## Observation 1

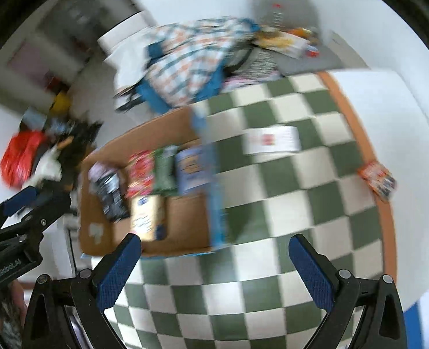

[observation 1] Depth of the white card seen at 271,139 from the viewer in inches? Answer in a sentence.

The white card seen at 271,139 sits about 13.7 inches away.

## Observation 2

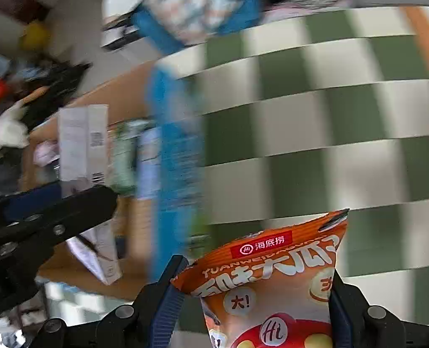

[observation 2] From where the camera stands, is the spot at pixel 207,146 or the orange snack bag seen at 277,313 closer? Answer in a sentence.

It looks like the orange snack bag seen at 277,313 is nearer.

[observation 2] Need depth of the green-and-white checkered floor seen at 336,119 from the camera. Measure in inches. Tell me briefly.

Close to 10.6 inches.

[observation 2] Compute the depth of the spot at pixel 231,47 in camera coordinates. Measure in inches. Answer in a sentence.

It's 13.8 inches away.

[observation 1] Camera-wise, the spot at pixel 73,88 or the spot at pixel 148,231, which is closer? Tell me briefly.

Going with the spot at pixel 148,231.

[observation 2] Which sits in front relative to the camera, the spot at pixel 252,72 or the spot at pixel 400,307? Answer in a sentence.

It's the spot at pixel 400,307.

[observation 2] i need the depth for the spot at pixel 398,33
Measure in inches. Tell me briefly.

Close to 9.6 inches.

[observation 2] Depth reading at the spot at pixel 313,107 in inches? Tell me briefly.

About 11.1 inches from the camera.

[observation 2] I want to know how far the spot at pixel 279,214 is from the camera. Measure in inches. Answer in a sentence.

The camera is 11.1 inches from the spot at pixel 279,214.

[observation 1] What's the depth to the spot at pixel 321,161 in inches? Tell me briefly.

Roughly 12.1 inches from the viewpoint.

